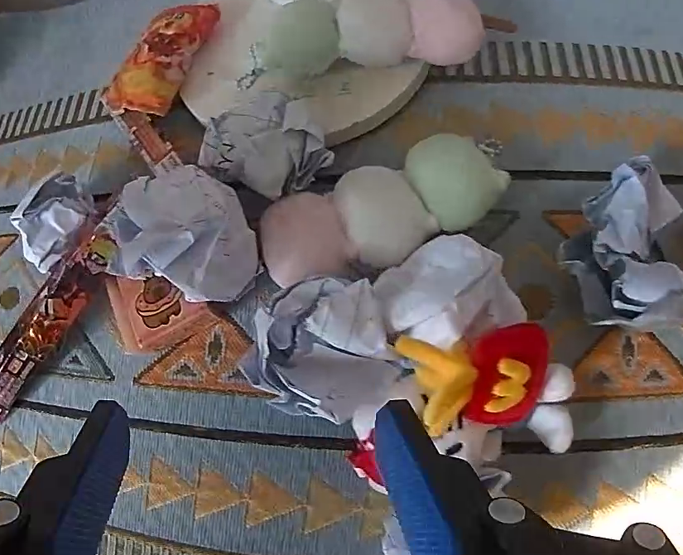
The surface at (x=240, y=60) lies at roughly 27.1 centimetres from the camera.
With the surface at (x=595, y=265) set to zero depth, the surface at (x=358, y=83) sits at 5.3 centimetres.
Between the surface at (x=385, y=84) and the surface at (x=491, y=325), the one lying at greater depth is the surface at (x=385, y=84).
Looking through the camera, the surface at (x=12, y=296) is about 27.3 centimetres away.
A string stretched from the surface at (x=491, y=325) to the surface at (x=240, y=60) would measure 20.2 centimetres.
The distance from the camera to the surface at (x=146, y=347) is 23.0 centimetres.
